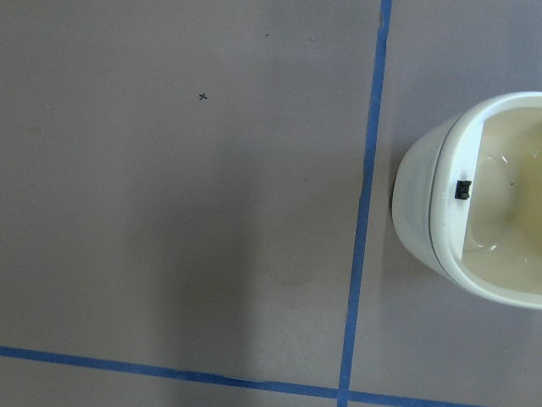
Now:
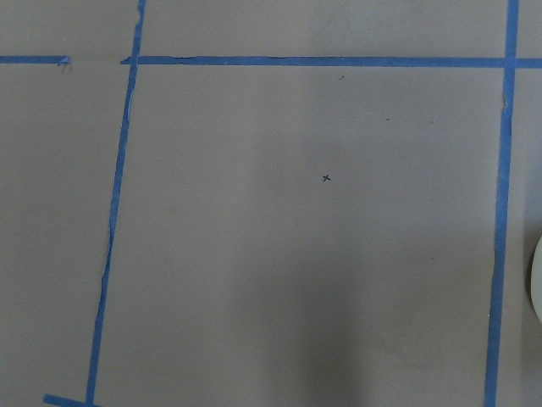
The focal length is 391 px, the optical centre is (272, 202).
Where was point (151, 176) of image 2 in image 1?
[9, 91]
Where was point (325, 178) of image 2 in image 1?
[202, 97]
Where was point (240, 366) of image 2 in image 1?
[114, 292]
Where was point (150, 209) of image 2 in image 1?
[10, 129]
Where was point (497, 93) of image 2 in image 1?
[375, 12]
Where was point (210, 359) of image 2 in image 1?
[82, 287]
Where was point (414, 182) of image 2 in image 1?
[291, 103]
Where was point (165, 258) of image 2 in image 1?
[29, 182]
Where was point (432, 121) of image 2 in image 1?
[310, 39]
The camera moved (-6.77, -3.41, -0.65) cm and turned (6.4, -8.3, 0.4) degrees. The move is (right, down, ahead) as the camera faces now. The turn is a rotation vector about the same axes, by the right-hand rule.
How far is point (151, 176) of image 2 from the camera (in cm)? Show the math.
Same point in image 1: (9, 91)
Lens distortion: small
Corrected for the turn = (9, 91) rotated by (-6.4, 8.3, -0.4) degrees = (89, 145)
Parallax in x = 89 - 151 = -62 px
Pixels from centre = 89 - 272 = -183 px
Depth = (focal length · move right - pixels from centre · move ahead) / parallax = (391 · (-6.77) - (-183) · (-0.65)) / (-62) = (-2647.07 - 118.95) / (-62) = -2766.02 / (-62) = 44.6 cm
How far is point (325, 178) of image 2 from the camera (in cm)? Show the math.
Same point in image 1: (202, 97)
Lens distortion: small
Corrected for the turn = (202, 97) rotated by (-6.4, 8.3, -0.4) degrees = (260, 144)
Parallax in x = 260 - 325 = -65 px
Pixels from centre = 260 - 272 = -12 px
Depth = (focal length · move right - pixels from centre · move ahead) / parallax = (391 · (-6.77) - (-12) · (-0.65)) / (-65) = (-2647.07 - 7.8) / (-65) = -2654.87 / (-65) = 40.8 cm
